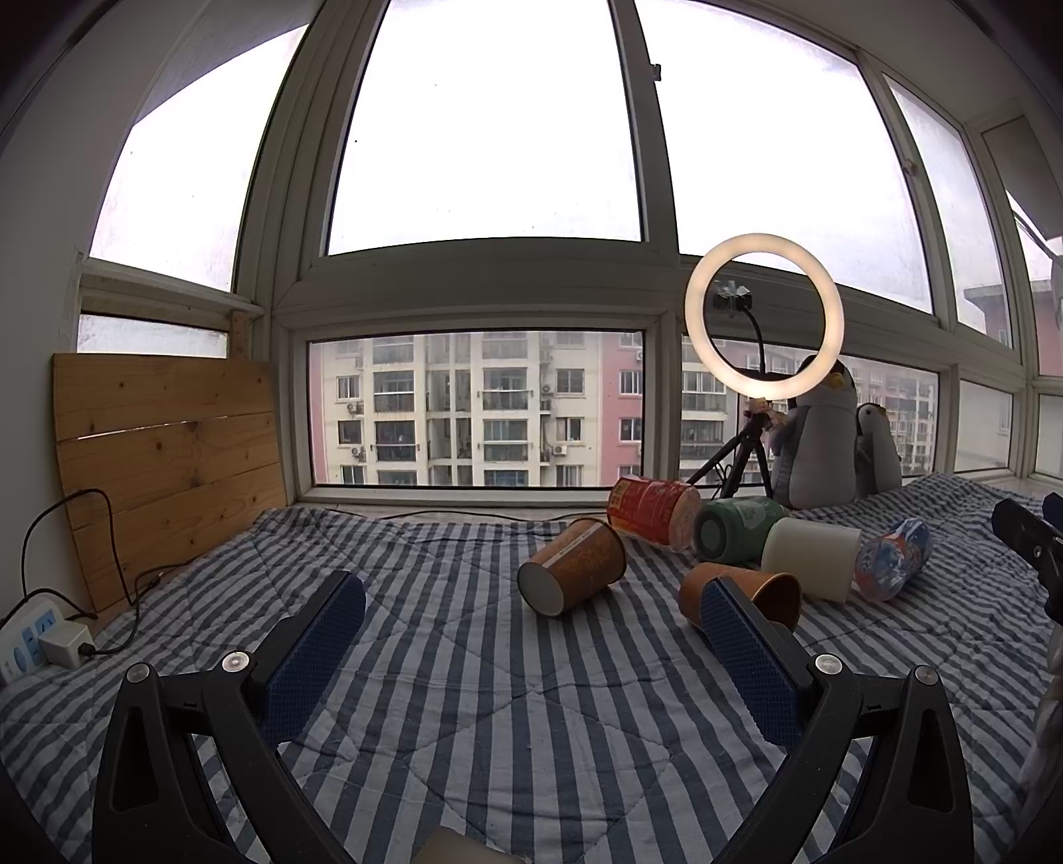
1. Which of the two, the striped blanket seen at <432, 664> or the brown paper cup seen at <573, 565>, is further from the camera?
The brown paper cup is further.
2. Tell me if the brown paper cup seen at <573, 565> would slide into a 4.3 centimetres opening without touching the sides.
No.
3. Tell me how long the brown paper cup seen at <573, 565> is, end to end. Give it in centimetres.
About 10 centimetres.
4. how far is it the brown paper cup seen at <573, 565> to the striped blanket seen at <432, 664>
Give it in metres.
That's roughly 0.14 metres.
